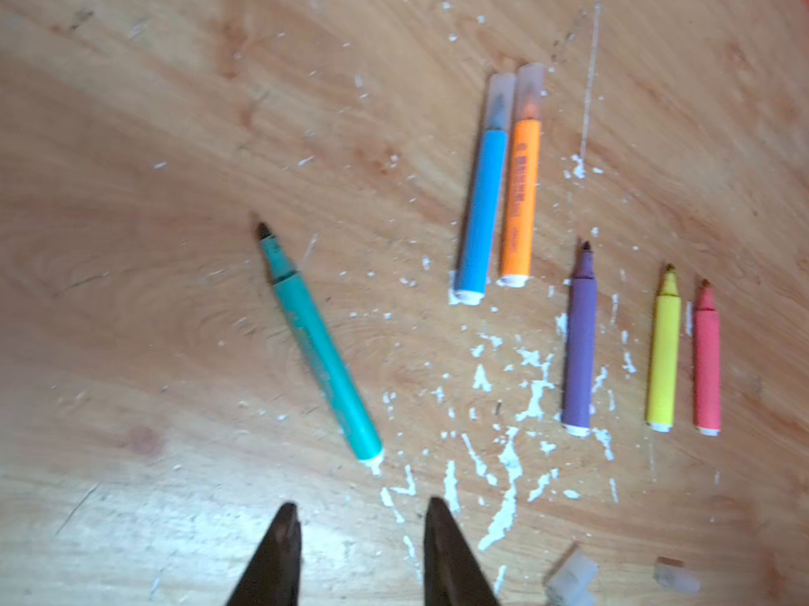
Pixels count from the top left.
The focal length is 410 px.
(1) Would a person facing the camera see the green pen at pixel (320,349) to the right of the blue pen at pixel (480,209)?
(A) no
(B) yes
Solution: B
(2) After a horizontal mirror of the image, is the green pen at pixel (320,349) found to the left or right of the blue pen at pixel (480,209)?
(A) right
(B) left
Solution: A
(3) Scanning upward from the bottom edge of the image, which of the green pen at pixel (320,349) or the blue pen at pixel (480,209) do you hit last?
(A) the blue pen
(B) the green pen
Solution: A
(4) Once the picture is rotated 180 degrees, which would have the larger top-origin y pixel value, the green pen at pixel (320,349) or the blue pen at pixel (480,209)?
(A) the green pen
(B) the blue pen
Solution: B
